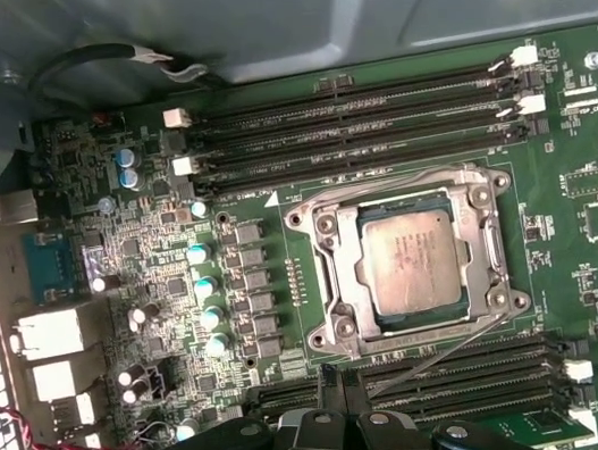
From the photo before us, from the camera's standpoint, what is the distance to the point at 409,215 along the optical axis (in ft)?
0.644

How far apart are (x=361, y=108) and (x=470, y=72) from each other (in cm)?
5.2

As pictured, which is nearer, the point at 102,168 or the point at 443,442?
the point at 443,442

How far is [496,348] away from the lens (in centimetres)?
19.9

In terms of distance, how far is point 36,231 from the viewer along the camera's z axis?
0.203 meters

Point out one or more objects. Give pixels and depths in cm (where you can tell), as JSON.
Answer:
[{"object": "red wire", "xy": [40, 446]}, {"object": "cpu", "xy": [414, 260], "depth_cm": 19.7}, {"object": "thin retention lever", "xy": [429, 364], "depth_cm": 20.2}]

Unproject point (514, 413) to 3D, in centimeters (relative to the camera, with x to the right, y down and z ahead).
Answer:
(9.9, 8.6, 19.8)

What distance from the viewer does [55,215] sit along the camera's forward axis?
0.197 meters

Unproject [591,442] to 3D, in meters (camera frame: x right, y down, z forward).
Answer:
(0.139, 0.103, 0.203)

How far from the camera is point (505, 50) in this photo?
201 mm

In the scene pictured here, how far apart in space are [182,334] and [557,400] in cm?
17.4

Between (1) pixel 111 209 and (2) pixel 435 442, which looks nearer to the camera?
(2) pixel 435 442

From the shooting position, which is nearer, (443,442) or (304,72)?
(443,442)

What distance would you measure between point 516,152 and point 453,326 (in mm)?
85

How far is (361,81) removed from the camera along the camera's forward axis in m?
0.204

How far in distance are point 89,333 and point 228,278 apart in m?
0.061

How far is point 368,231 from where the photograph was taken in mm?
197

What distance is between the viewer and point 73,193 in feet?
0.684
